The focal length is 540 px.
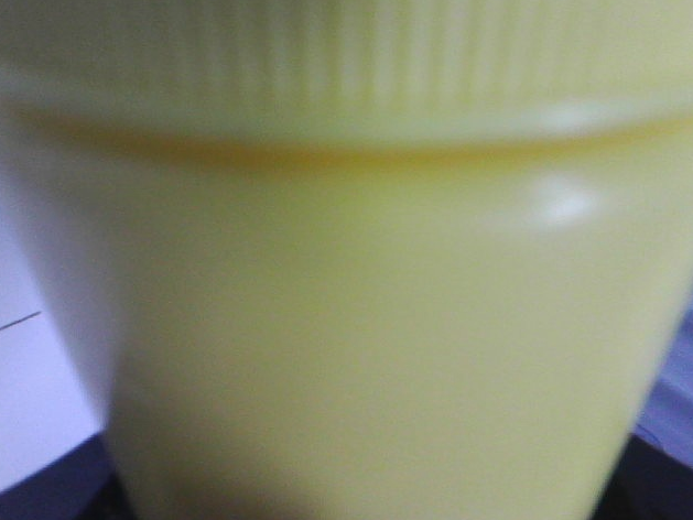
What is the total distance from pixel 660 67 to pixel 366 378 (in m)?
0.171

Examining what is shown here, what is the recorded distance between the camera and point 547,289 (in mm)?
106

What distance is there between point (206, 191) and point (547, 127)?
0.380 feet

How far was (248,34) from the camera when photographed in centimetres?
12.5

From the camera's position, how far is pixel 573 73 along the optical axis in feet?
0.548

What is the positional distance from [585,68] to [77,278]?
155 millimetres

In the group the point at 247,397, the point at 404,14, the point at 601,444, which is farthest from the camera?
the point at 404,14

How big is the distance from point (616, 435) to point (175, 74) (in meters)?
0.115

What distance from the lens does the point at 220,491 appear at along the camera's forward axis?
69 mm

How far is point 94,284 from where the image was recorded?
9.2 centimetres

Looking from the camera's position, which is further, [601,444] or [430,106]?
[430,106]

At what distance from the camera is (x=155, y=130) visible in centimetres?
11.8

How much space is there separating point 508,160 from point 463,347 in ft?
0.274

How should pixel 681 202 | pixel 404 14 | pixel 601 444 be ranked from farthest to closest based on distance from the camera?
pixel 681 202 → pixel 404 14 → pixel 601 444

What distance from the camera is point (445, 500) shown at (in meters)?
0.080

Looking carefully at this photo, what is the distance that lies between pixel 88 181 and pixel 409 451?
0.094 m

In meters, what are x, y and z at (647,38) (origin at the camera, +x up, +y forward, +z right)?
(0.071, 0.174, 0.096)

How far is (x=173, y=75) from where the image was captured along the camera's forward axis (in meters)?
0.127

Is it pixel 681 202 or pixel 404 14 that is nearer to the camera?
pixel 404 14

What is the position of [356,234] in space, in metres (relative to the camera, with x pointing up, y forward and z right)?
(0.004, 0.079, 0.001)

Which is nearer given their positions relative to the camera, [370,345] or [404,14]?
[370,345]

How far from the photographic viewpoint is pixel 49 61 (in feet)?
0.425

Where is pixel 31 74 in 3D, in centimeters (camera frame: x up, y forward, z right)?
(4.5, 13.2, -7.7)
